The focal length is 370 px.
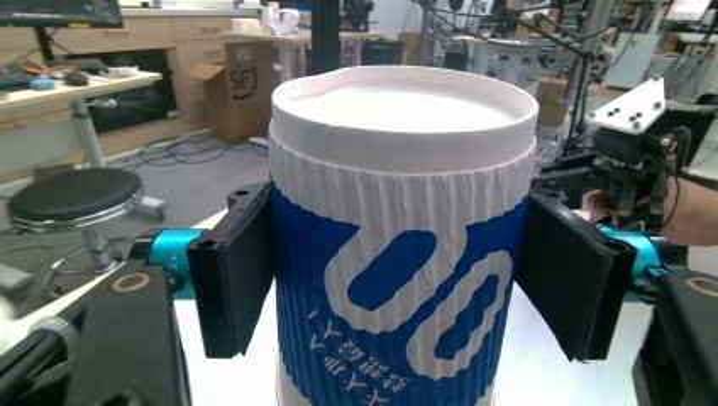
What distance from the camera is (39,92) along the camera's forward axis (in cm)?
115.7

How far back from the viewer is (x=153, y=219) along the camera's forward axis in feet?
5.682

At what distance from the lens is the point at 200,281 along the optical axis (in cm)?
7.3

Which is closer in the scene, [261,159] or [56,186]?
[56,186]

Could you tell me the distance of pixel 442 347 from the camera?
79 mm

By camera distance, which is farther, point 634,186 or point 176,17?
point 176,17

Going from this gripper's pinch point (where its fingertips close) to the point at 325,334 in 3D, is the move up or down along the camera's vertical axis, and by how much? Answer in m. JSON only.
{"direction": "down", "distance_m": 0.022}

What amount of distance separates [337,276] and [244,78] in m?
2.686

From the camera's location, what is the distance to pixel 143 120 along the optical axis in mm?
2499

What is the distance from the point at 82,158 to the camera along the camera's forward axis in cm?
186.6

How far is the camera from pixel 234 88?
246.2cm

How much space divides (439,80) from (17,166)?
2000 millimetres

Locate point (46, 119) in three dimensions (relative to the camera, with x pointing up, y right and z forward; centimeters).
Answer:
(35.7, -133.9, 156.2)

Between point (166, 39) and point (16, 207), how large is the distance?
192.9 cm

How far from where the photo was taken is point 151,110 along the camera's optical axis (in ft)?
8.276

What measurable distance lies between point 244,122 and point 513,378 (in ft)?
8.459

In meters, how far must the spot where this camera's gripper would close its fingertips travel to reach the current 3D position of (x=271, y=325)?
0.292

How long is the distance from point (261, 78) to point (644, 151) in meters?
2.613

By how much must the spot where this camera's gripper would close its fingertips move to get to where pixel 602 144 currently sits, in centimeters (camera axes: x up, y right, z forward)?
(6.2, 21.9, 23.0)

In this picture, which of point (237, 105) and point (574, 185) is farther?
point (237, 105)

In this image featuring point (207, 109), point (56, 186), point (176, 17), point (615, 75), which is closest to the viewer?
point (56, 186)

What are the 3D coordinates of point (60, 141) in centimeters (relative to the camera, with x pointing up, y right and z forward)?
(27.0, -131.4, 160.1)

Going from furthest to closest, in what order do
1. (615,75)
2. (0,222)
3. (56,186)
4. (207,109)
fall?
(615,75)
(207,109)
(0,222)
(56,186)

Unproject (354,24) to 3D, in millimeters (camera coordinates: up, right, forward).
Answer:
(1824, -47, 3749)

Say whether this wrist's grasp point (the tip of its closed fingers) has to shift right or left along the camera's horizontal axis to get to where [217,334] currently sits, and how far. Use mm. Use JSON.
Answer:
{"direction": "left", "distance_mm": 39}

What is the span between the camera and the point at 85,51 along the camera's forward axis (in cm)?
209.9
